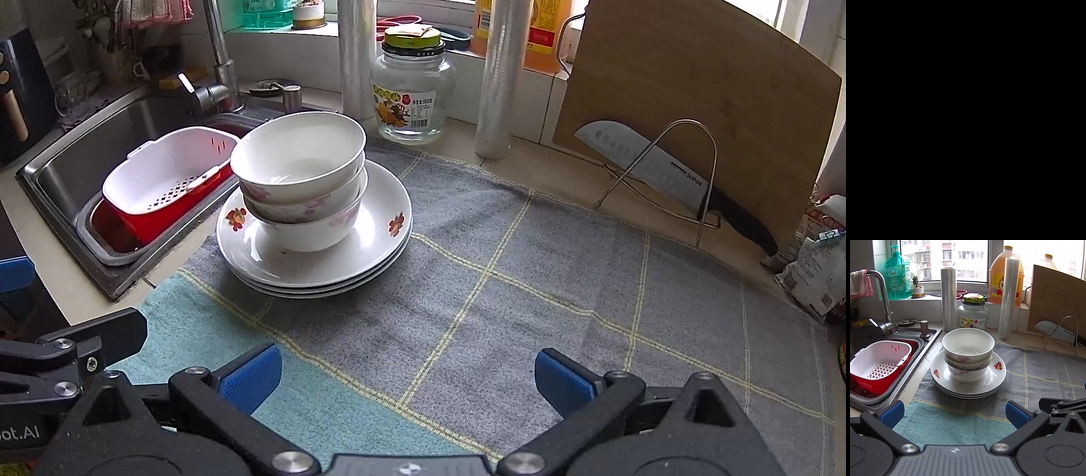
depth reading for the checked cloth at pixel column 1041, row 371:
444 millimeters.
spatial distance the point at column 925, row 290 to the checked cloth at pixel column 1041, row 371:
654 millimeters.
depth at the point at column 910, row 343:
569 millimeters.
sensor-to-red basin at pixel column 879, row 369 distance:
518 millimeters.
